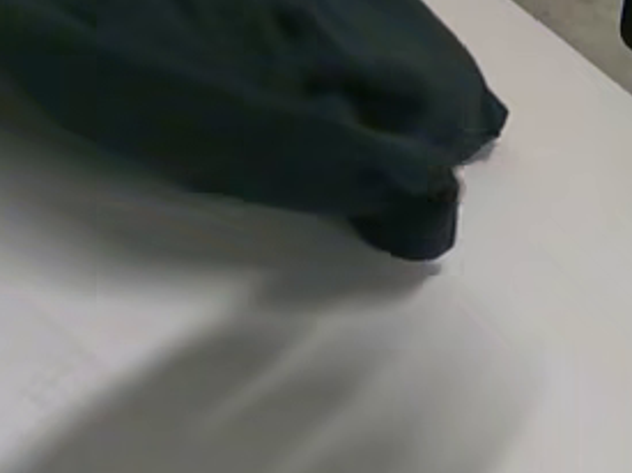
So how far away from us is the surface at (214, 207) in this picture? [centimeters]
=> 31.9 centimeters
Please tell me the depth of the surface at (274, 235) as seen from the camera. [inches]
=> 12.7 inches
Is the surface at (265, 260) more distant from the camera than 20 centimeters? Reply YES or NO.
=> YES
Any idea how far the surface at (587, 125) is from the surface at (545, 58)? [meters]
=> 0.078 meters
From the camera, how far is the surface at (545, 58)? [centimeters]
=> 63.7 centimeters
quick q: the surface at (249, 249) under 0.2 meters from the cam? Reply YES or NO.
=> NO
